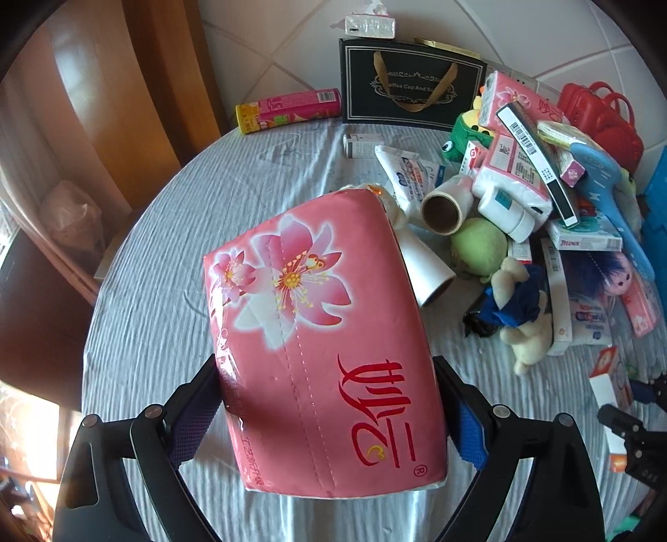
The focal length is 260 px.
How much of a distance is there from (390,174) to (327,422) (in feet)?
0.87

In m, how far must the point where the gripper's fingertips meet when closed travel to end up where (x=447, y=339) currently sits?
0.14

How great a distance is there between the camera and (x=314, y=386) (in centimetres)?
8.2

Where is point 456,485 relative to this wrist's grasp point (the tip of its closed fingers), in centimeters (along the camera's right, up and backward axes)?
(10.9, -13.6, -2.0)

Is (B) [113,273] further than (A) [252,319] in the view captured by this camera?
Yes

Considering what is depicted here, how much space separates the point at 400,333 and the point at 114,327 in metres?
0.34

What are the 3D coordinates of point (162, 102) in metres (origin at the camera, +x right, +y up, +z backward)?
(-0.385, 0.422, -0.385)

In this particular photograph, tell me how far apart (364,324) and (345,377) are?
18 mm

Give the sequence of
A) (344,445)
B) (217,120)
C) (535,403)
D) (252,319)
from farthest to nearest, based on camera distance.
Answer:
(217,120) > (535,403) > (252,319) > (344,445)

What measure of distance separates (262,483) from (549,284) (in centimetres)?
30.5

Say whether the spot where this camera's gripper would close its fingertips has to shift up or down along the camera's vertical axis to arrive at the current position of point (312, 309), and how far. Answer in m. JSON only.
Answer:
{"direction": "up", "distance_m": 0.027}

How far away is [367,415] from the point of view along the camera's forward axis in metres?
0.07

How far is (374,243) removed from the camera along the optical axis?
88 millimetres

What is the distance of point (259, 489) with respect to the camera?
0.08 meters

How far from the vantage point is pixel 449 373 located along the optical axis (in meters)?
0.09

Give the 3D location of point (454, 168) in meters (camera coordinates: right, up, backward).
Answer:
(0.206, 0.194, -0.358)

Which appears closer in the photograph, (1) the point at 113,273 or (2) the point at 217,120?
(1) the point at 113,273

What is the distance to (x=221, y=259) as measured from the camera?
4.29 inches

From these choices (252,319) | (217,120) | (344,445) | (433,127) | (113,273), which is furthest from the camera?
(217,120)

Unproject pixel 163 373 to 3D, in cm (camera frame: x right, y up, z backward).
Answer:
(-17.1, -9.1, -21.5)

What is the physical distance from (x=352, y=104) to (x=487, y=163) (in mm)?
320

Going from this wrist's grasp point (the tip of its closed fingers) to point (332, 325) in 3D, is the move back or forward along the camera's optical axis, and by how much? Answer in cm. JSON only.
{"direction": "back", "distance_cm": 4.6}

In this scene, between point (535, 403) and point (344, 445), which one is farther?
point (535, 403)

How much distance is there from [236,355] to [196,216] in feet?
1.01

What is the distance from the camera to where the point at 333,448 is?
0.07 m

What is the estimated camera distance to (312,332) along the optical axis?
0.09 metres

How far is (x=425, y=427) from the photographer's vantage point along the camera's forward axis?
0.07 metres
